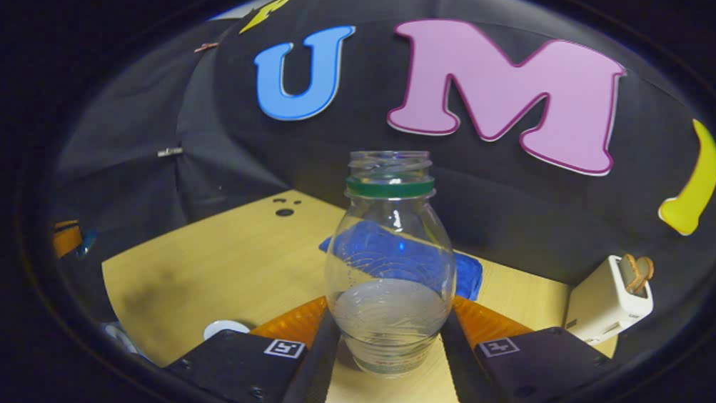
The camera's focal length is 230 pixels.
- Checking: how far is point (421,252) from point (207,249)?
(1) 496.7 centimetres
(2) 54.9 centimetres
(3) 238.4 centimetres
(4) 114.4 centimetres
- 2
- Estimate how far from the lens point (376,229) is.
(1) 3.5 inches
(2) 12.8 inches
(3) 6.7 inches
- 1
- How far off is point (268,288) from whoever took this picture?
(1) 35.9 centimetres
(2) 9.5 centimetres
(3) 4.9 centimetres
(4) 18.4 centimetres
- 1
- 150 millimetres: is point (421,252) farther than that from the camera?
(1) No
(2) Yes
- 1
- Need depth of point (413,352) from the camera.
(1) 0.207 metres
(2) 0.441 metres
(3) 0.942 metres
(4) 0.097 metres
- 4
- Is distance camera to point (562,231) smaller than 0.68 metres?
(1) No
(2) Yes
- 2
